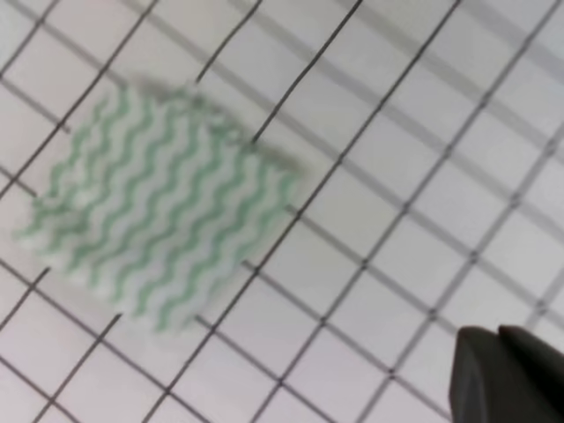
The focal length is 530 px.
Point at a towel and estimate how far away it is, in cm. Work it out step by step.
Location: (159, 212)
Edges: (92, 289), (223, 113)
Size in pixels = sqrt((223 - 92)^2 + (289 - 113)^2) = 219 px
Physical size ≈ 12.7 cm
Depth = focal length * physical size / size in pixels = 530 * 12.7 / 219 = 30.7 cm
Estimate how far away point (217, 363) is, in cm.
30.0
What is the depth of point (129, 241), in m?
0.297
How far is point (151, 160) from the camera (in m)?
0.307
